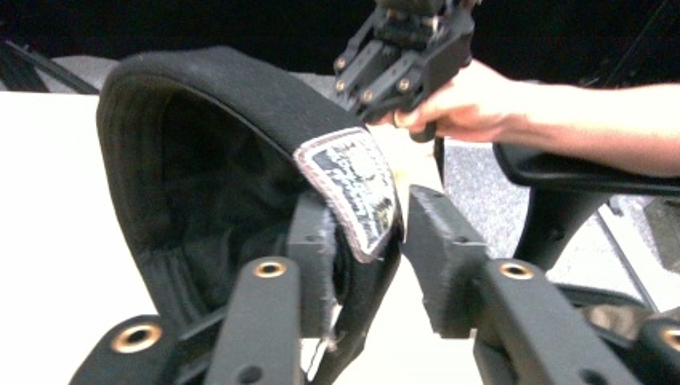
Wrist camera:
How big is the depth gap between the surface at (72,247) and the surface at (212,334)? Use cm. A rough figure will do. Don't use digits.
twenty-one centimetres
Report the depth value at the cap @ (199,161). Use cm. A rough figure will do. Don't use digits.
seventeen centimetres
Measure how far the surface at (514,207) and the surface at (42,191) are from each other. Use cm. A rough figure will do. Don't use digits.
one hundred thirty centimetres
